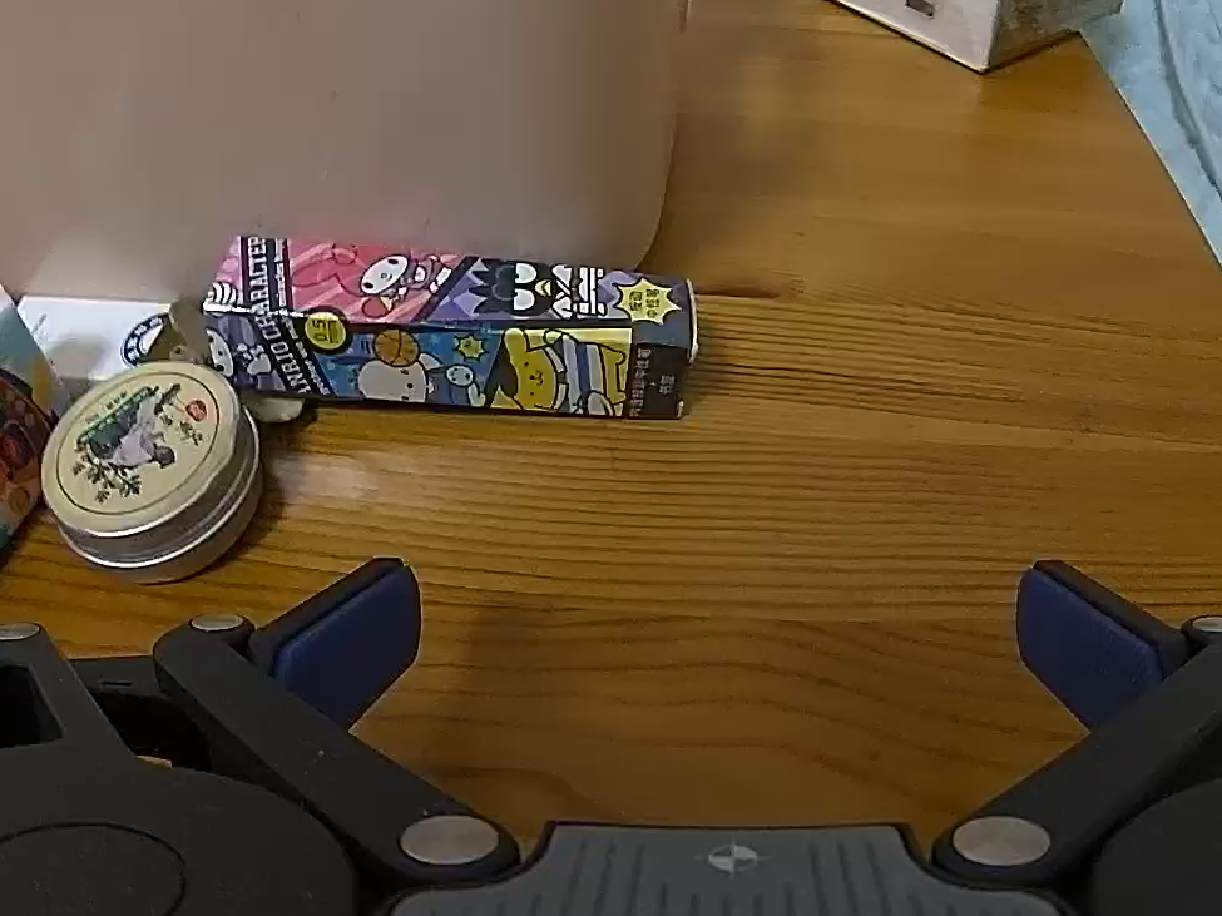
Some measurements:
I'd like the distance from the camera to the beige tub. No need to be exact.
162 mm
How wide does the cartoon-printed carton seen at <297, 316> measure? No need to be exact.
35 mm
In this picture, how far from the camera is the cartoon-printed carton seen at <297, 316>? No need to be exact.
191 mm
